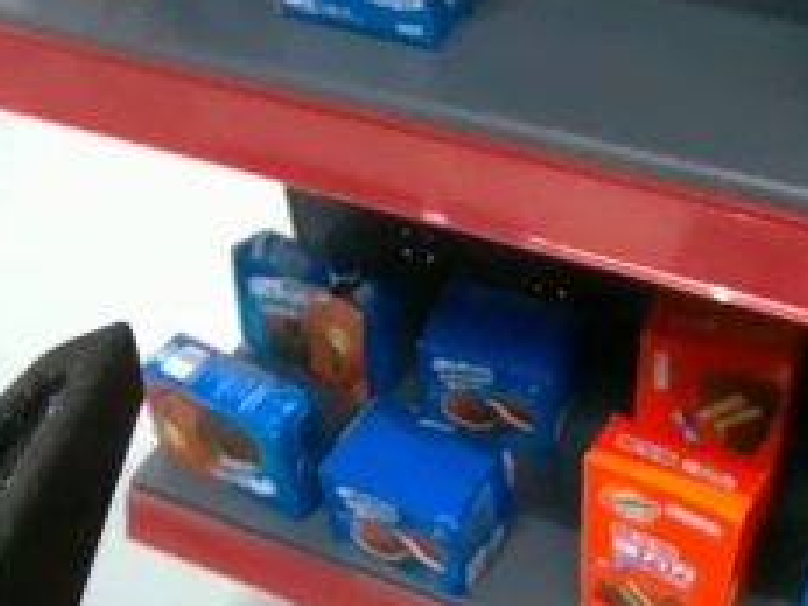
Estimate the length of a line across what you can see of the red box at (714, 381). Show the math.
Physical size: about 9.9 cm
Edge pixels: (642, 364), (788, 400)
Apparent size = sqrt((788 - 642)^2 + (400 - 364)^2) = 150 px
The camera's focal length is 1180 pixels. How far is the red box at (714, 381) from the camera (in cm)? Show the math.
Depth = focal length * physical size / apparent size = 1180 * 9.9 / 150 = 77.9 cm
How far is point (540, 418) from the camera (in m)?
0.90
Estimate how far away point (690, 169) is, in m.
0.48
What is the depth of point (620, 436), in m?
0.71
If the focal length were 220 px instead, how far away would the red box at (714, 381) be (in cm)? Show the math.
Depth = focal length * physical size / apparent size = 220 * 9.9 / 150 = 14.5 cm
